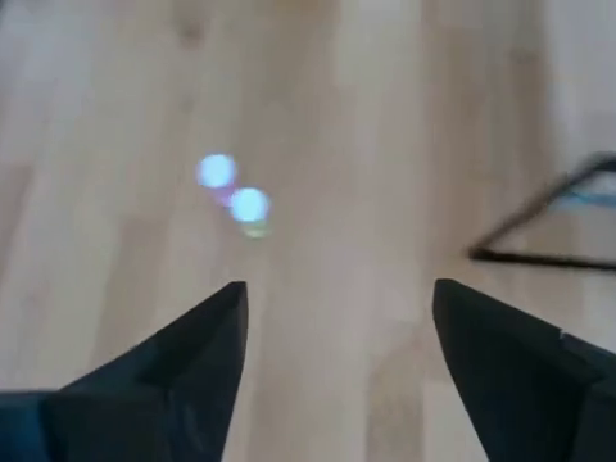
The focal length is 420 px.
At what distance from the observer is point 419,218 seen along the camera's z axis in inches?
15.41

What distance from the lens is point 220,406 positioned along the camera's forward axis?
8.5 centimetres

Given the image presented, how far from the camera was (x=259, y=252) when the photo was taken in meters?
0.378

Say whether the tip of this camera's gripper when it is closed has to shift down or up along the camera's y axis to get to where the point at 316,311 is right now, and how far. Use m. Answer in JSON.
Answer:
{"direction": "down", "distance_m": 0.052}

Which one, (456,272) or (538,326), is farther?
(456,272)

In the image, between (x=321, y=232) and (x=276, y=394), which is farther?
(x=321, y=232)

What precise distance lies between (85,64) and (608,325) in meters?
0.571

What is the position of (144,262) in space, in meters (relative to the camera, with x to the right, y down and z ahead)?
(-0.149, 0.028, 0.373)

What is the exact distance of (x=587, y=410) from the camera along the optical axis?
5.8 centimetres

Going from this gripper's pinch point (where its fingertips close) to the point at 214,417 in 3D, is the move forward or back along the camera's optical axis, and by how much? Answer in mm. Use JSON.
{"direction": "back", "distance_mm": 28}

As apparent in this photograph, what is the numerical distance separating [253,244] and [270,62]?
0.659ft

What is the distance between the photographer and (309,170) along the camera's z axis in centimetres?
40.3

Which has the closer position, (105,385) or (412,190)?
(105,385)

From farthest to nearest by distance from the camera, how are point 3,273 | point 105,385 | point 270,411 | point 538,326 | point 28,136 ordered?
point 28,136 > point 3,273 > point 270,411 > point 538,326 > point 105,385

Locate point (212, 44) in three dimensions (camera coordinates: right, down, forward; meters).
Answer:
(-0.104, -0.203, 0.444)

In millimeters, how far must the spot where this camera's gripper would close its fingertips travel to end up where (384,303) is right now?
269

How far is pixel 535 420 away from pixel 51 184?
43.9 cm

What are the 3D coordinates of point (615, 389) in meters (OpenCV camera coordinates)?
(0.042, 0.022, 0.057)

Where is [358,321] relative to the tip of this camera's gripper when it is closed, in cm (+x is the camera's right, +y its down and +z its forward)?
(3.6, 6.1, 25.3)

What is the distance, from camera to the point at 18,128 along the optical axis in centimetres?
41.0

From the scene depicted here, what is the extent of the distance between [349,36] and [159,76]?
8.22 inches

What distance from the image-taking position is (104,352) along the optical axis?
35.0 cm

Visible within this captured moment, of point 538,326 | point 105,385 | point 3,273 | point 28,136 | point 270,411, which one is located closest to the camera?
point 105,385

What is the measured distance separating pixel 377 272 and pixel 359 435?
13.6 centimetres

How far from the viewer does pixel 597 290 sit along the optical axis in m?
0.375

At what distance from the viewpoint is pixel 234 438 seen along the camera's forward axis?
334 millimetres

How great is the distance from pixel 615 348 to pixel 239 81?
43.2cm
